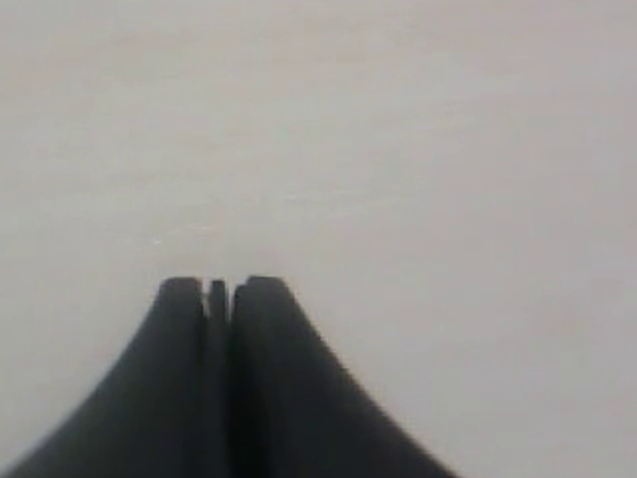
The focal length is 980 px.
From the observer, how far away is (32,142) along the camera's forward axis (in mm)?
485

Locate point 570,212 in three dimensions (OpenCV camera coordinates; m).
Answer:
(0.106, -0.012, 0.430)

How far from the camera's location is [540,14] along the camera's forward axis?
56.7 cm

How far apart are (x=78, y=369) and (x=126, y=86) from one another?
8.09 inches

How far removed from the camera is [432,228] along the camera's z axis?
42.3cm

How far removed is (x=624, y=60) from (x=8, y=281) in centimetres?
33.0

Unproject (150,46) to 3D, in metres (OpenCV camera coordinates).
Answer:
(-0.098, -0.112, 0.559)

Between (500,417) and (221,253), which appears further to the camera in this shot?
(221,253)

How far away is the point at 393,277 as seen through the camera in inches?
15.76

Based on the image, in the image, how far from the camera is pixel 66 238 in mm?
426

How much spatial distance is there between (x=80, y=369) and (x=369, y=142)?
18.3cm

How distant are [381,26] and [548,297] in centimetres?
23.1

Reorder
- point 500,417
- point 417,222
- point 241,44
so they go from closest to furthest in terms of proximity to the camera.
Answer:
1. point 500,417
2. point 417,222
3. point 241,44

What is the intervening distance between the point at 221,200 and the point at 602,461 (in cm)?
19.4

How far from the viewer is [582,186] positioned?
1.451 ft

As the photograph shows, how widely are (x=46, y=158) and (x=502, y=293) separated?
0.23 meters

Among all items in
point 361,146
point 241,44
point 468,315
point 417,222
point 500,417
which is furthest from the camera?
point 241,44

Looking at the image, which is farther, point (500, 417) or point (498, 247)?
point (498, 247)

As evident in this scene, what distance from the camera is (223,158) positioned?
0.47 metres

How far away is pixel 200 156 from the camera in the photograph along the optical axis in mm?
471

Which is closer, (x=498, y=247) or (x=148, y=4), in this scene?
(x=498, y=247)

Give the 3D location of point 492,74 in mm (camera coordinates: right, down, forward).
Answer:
(91, -86, 518)

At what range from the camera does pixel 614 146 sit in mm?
465
